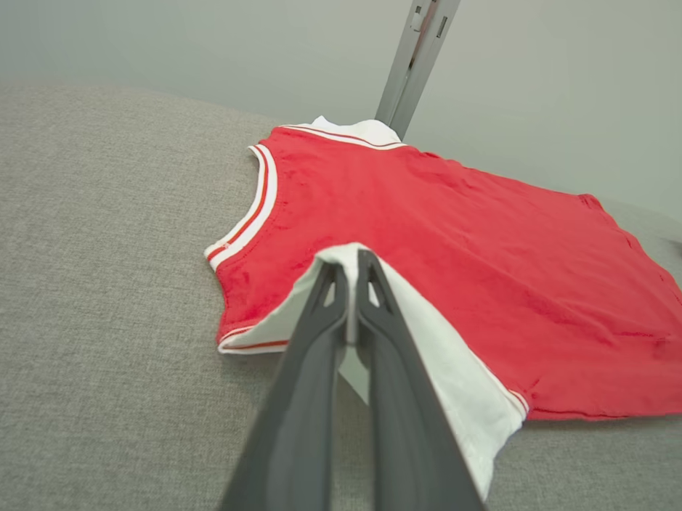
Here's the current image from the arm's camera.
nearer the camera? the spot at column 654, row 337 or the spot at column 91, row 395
the spot at column 91, row 395
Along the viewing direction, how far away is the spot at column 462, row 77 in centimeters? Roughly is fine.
68 centimeters
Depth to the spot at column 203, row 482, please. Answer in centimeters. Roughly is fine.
15 centimeters
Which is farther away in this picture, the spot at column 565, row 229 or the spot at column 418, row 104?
the spot at column 418, row 104
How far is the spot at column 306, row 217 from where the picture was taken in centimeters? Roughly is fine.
27 centimeters
